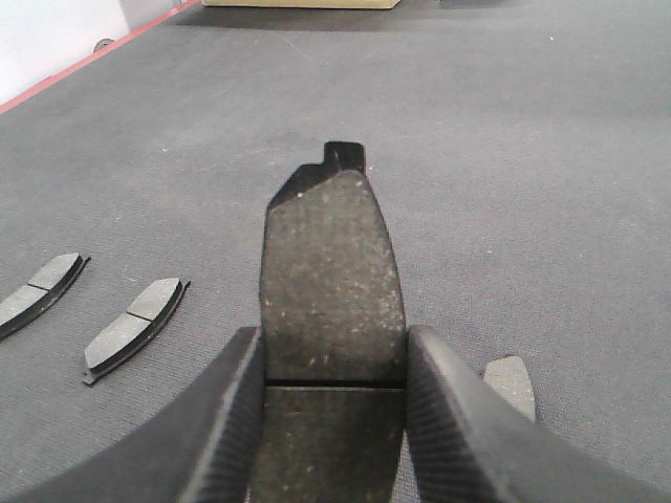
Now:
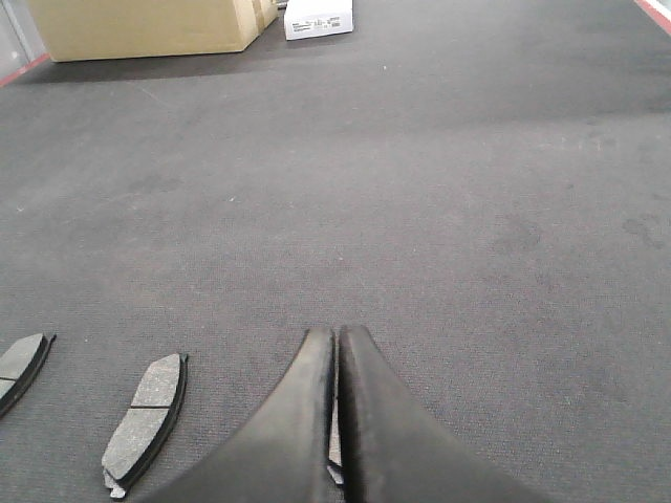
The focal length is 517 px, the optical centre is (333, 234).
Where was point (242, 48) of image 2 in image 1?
[391, 5]
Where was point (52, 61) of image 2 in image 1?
[202, 4]
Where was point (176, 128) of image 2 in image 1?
[318, 84]
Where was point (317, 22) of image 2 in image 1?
out of view
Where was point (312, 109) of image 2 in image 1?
[465, 78]
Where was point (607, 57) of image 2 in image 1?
out of view
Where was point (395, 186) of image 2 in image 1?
[559, 176]
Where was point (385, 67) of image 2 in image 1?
[552, 38]
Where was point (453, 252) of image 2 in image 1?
[629, 265]
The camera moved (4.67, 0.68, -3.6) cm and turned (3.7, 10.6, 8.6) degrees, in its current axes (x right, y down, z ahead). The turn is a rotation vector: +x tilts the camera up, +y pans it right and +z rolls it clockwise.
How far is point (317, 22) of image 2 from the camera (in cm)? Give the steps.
In image 1: out of view, so can't triangulate
Depth ≈ 106.3 cm
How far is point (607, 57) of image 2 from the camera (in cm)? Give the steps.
In image 1: out of view, so can't triangulate
Depth ≈ 80.0 cm
